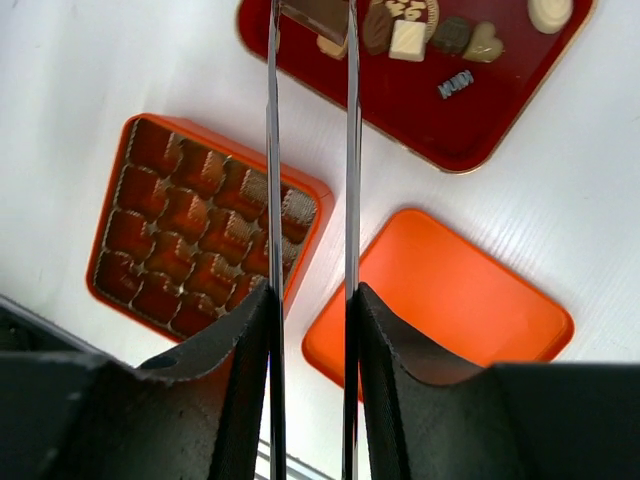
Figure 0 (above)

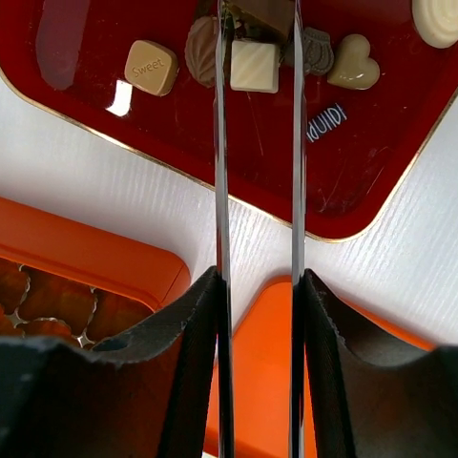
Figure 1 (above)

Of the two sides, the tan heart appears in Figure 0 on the right.
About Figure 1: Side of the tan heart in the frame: right.
